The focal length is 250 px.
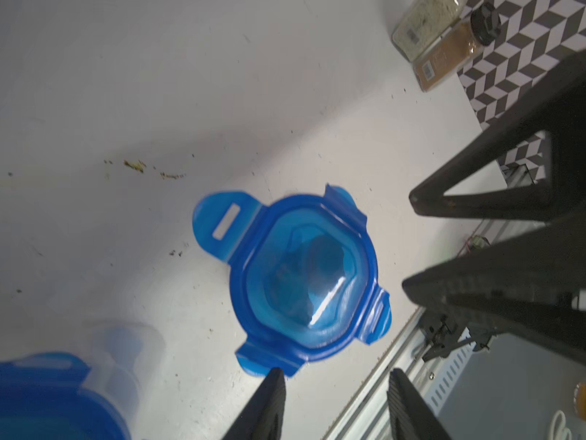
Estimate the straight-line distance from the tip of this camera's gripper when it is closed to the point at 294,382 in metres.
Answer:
0.206

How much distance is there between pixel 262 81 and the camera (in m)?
0.294

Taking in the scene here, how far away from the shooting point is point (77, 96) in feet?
0.780

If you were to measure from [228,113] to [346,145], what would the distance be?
147 millimetres

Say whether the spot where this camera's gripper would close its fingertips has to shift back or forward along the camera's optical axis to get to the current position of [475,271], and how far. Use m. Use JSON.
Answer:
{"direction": "back", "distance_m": 0.019}

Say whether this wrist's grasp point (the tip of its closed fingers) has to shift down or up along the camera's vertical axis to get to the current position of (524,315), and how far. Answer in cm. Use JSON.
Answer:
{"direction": "up", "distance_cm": 2.4}

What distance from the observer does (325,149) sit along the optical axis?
1.024ft

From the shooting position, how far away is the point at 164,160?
25.2 cm

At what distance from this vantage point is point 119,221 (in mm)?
234

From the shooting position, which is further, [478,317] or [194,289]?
[194,289]

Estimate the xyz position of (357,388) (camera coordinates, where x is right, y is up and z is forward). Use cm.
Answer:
(8.1, -19.6, 28.7)

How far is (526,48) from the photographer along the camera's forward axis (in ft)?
1.181

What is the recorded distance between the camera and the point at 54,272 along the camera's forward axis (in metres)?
0.217

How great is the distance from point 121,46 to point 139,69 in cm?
2.1

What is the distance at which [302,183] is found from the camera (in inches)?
11.65

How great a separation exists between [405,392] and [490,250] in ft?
0.164

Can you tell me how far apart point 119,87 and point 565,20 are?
56.2 cm

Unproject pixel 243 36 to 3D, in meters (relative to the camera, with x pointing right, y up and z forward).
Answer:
(-0.052, 0.188, 0.293)

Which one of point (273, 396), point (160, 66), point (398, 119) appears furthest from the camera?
point (398, 119)

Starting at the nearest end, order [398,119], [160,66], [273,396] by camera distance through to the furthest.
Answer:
1. [273,396]
2. [160,66]
3. [398,119]

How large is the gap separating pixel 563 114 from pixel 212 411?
314 millimetres

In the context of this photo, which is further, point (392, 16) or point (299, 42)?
point (392, 16)

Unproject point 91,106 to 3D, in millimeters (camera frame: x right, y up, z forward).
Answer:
(-167, 89, 240)

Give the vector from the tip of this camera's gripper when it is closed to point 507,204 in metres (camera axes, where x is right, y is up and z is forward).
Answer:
(0.094, 0.064, 0.020)

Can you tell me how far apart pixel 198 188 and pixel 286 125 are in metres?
0.121

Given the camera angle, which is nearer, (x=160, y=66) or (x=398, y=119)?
(x=160, y=66)

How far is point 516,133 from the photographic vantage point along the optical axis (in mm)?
91
